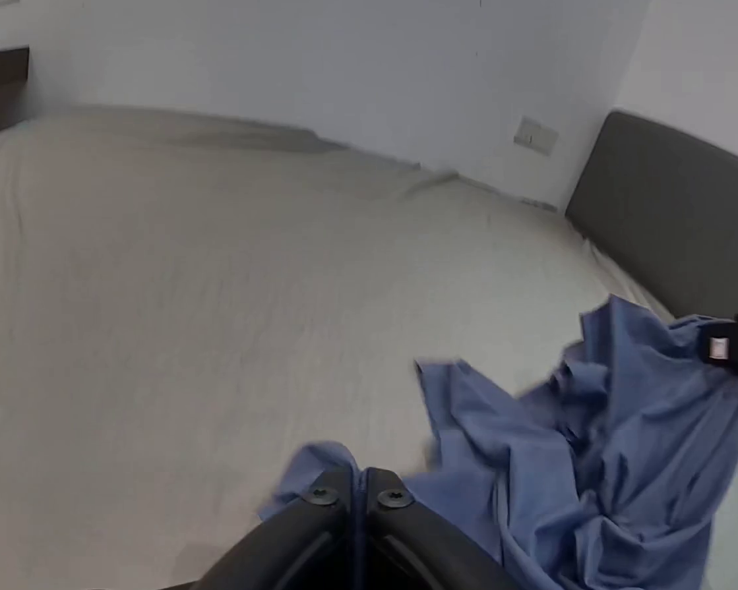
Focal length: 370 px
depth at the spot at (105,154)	66 centimeters
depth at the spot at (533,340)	52 centimeters
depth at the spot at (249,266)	47 centimeters
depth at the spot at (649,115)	102 centimeters
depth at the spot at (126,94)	104 centimeters
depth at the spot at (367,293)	50 centimeters
